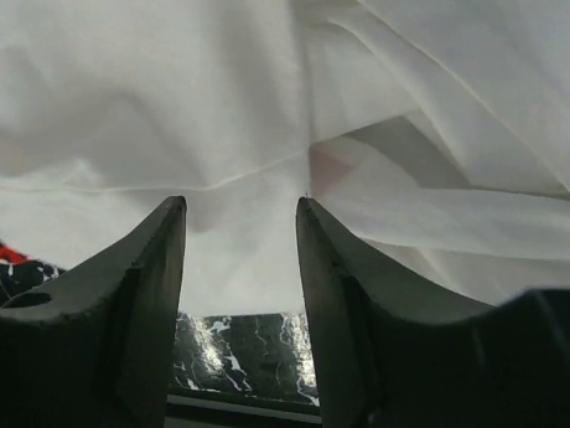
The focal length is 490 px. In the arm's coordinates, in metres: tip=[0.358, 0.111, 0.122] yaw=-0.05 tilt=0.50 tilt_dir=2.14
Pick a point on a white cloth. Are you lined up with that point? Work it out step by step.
White cloth: at (206, 9)
Where the gripper would land: (294, 112)
Offset right in the image ≈ -0.042 m
Offset up in the image ≈ 0.042 m
Image right, in the arm's axes = (cos(yaw), sin(yaw)) = (cos(-0.05), sin(-0.05)) = (0.999, -0.050)
Image up, in the arm's axes = (-sin(yaw), cos(yaw)) = (0.050, 0.999)
Move = offset right × image right + offset up × image up = -0.042 × (0.999, -0.050) + 0.042 × (0.050, 0.999) = (-0.040, 0.044) m
New position = tip + move = (0.358, 0.111) + (-0.040, 0.044) = (0.318, 0.155) m
Length of the move = √((-0.040)² + 0.044²) = 0.059 m
Lined up (within 0.02 m)? 0.059 ≥ 0.02, so no
